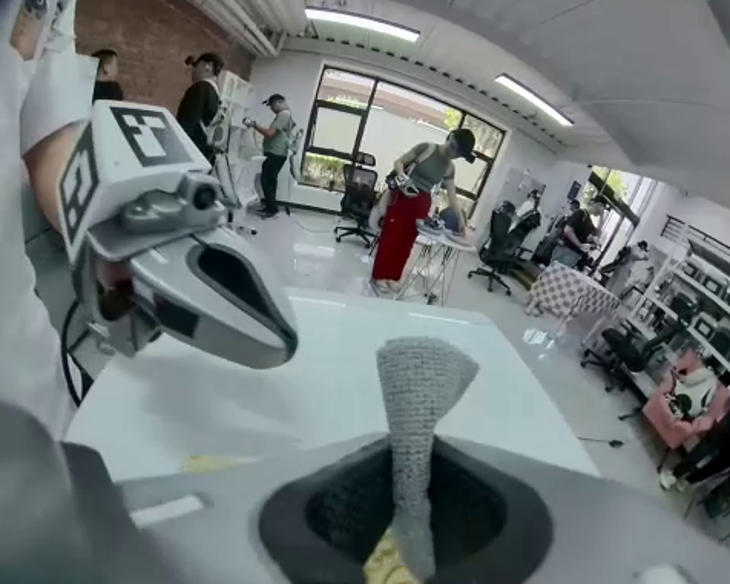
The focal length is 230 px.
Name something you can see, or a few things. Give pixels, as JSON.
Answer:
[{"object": "cloth", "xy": [420, 417]}]

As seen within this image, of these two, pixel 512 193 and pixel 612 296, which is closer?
pixel 612 296

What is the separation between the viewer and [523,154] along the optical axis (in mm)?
3479

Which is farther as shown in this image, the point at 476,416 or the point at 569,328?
the point at 569,328

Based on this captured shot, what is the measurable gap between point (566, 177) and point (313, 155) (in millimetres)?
5052

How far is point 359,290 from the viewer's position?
221.1cm

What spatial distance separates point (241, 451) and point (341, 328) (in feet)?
0.680

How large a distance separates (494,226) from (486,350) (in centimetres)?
291.3

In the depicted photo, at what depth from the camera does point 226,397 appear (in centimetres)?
21.9

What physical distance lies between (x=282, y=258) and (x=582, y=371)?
132.80 inches

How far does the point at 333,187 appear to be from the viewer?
426.0 cm

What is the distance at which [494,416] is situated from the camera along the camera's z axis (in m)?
0.244

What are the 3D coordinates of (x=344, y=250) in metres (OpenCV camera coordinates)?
(-0.260, -0.511, 2.900)

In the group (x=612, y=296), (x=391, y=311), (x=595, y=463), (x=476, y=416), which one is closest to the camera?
(x=476, y=416)

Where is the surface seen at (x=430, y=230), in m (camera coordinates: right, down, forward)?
(0.497, -0.490, 1.751)

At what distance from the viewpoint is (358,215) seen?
312.1 centimetres

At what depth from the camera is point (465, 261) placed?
12.558 feet

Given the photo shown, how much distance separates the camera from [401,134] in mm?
3722
